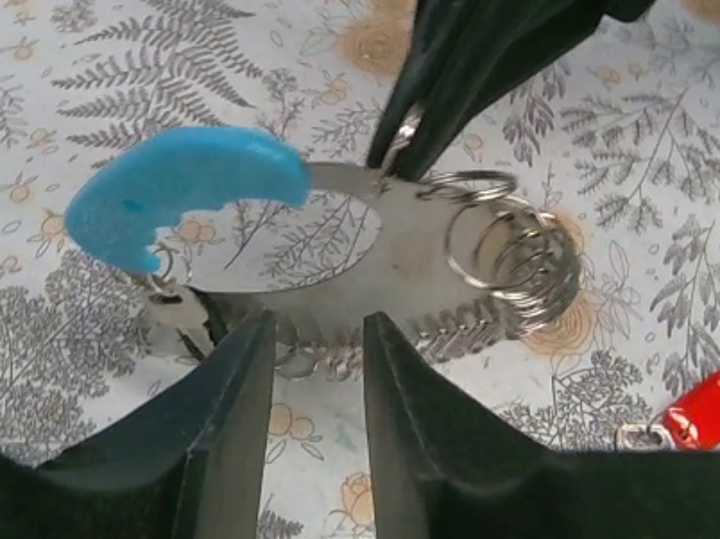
**Question:** Camera distance of the surface at (239, 8)?
**Answer:** about 37.9 cm

**Question:** Find the depth of the surface at (86, 428).
**Answer:** about 26.3 cm

**Question:** Determine the distance from the surface at (219, 92) to the surface at (697, 108).
**Answer:** about 26.1 cm

**Question:** Of the surface at (416, 108) and the surface at (697, 108), which has the smaller depth?
**Answer:** the surface at (416, 108)

**Question:** Say the depth of the surface at (110, 443).
**Answer:** about 8.0 cm

**Question:** Depth of the surface at (219, 92) from the viewer?
**Answer:** about 34.9 cm

